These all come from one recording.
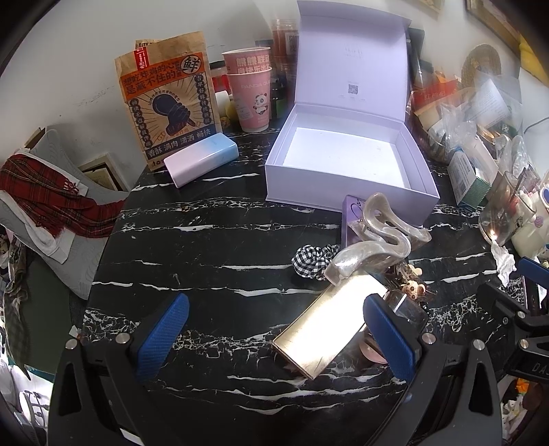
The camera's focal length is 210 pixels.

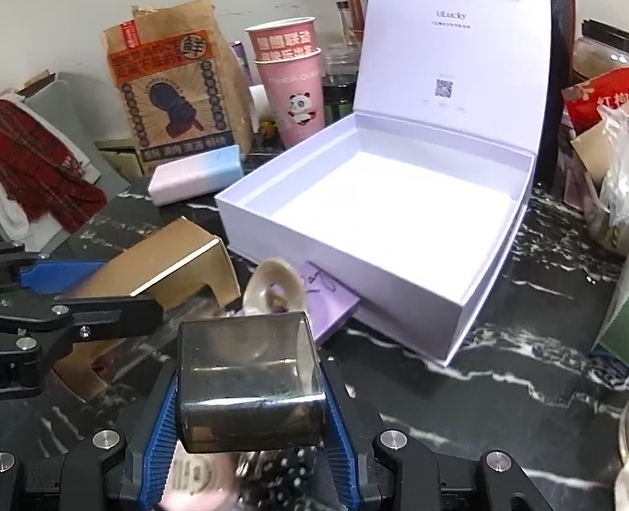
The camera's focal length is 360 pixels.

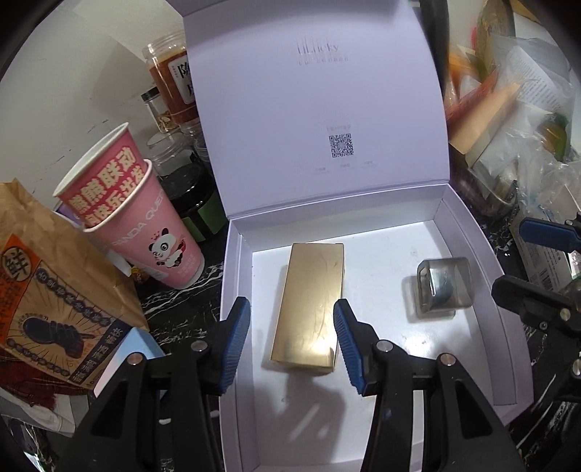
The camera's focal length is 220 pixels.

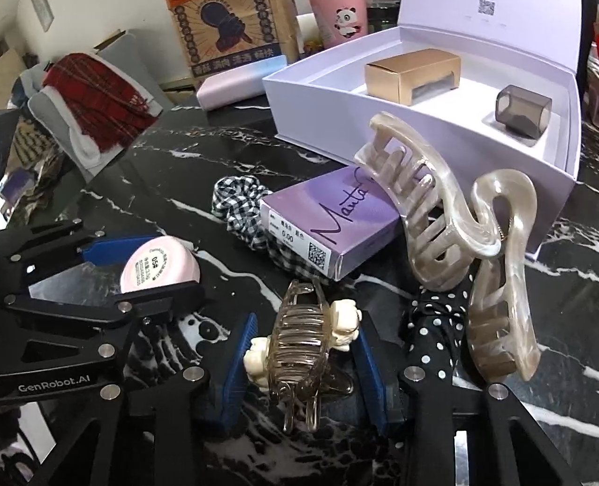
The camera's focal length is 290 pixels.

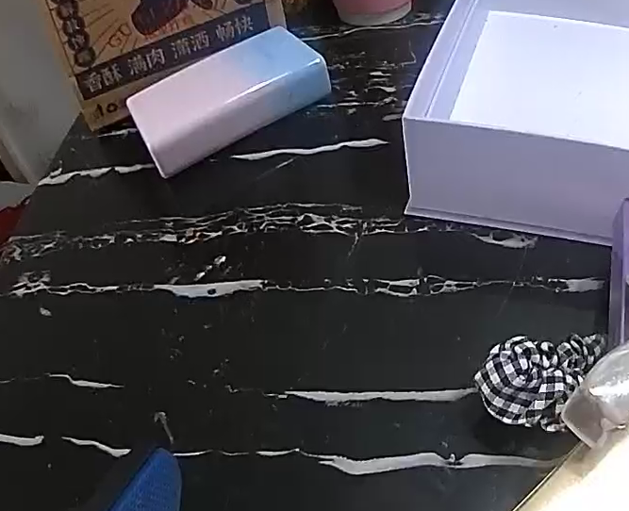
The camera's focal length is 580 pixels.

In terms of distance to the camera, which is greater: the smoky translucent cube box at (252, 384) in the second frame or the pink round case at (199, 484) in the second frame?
The more distant is the pink round case.

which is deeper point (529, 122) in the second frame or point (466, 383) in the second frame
Point (529, 122) in the second frame is farther.

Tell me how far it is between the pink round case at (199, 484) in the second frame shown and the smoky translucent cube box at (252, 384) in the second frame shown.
Roughly 11.3 centimeters.

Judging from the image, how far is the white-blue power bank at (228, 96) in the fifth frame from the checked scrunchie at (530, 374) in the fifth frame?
approx 23.6 centimeters

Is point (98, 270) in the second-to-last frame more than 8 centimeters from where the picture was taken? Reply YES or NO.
YES.

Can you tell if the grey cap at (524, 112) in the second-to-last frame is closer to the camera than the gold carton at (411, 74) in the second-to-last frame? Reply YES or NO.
YES.

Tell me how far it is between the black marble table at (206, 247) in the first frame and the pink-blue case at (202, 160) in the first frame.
Approximately 14.8 centimeters.

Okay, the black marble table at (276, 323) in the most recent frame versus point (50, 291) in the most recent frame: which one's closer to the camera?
The black marble table at (276, 323) in the most recent frame sits closer.

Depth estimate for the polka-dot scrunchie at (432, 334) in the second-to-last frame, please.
About 9.7 centimeters from the camera.

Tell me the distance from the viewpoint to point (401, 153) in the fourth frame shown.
About 11.4 centimeters from the camera.

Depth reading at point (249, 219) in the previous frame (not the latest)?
Maybe 15.4 centimeters.

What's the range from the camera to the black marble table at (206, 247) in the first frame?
Around 24.4 centimeters.

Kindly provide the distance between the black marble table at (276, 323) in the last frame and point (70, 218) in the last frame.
My estimate is 17.1 centimeters.

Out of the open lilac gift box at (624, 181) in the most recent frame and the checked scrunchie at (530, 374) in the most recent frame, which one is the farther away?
Probably the open lilac gift box.

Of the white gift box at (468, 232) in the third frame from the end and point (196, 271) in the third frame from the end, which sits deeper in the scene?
Looks like point (196, 271) in the third frame from the end.

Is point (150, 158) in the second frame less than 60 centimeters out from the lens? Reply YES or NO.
YES.

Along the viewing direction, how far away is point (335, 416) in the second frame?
Looks like 8.5 centimeters.

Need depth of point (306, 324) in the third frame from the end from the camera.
Roughly 14.8 centimeters from the viewpoint.

